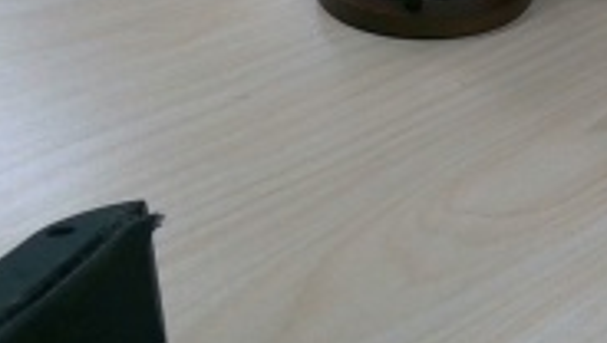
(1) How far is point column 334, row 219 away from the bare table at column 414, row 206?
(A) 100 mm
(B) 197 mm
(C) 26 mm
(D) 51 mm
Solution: C
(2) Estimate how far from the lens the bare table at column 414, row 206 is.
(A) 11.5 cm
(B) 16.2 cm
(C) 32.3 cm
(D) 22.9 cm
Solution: D
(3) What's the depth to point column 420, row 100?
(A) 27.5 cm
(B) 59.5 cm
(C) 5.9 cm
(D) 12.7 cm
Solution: A
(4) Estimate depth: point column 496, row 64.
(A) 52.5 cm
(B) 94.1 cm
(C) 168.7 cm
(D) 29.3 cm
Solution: D
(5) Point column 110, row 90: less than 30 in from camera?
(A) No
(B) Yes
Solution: B
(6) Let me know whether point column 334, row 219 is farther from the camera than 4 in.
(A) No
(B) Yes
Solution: B
